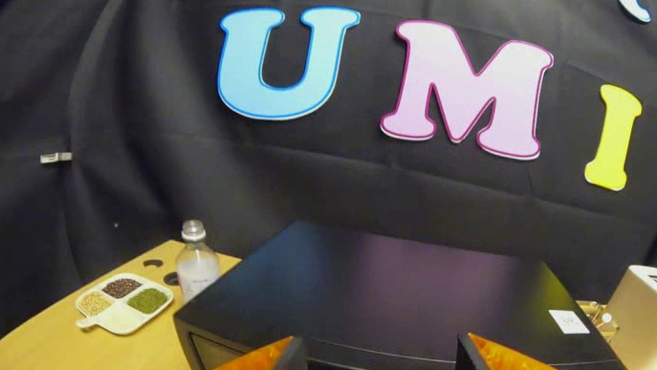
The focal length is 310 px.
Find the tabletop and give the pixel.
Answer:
(75, 354)

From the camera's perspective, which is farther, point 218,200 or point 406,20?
point 218,200

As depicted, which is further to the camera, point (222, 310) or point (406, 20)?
point (406, 20)

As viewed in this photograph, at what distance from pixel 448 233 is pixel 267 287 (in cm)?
52.6

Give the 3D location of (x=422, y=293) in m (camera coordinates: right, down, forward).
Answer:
(0.073, 0.099, 0.227)

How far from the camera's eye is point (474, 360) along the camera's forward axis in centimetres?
9.7

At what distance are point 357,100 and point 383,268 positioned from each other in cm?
47.0

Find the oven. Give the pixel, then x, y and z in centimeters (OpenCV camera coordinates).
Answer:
(390, 307), at (4.3, 10.1, 20.6)

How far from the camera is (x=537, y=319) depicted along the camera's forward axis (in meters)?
0.179

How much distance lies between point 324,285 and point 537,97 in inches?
25.95

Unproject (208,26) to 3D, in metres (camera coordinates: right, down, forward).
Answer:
(-0.316, -0.454, 0.646)

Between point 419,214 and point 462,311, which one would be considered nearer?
point 462,311

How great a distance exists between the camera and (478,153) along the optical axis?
2.006ft

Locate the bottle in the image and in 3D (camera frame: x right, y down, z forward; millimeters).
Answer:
(197, 260), at (-160, 98, 344)

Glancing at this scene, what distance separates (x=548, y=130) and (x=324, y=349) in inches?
27.40

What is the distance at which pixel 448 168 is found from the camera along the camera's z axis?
627 mm

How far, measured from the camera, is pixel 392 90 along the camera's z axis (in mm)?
627

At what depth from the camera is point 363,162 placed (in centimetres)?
65.6

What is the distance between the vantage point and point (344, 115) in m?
0.649

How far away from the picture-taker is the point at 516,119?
58.6 cm
